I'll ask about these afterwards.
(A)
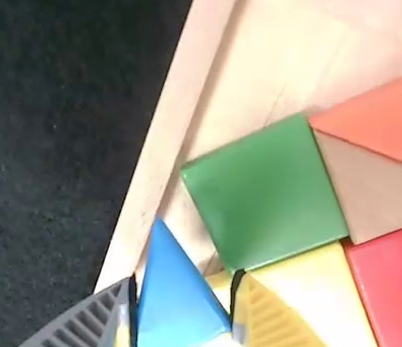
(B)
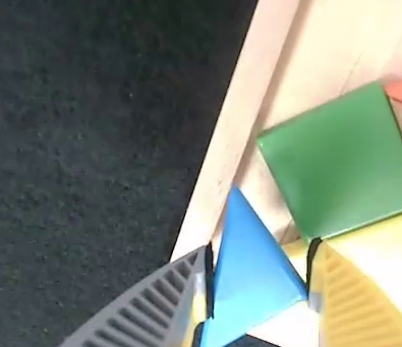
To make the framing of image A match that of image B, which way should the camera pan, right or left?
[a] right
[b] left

[b]

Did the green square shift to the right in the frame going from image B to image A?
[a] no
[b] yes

[a]

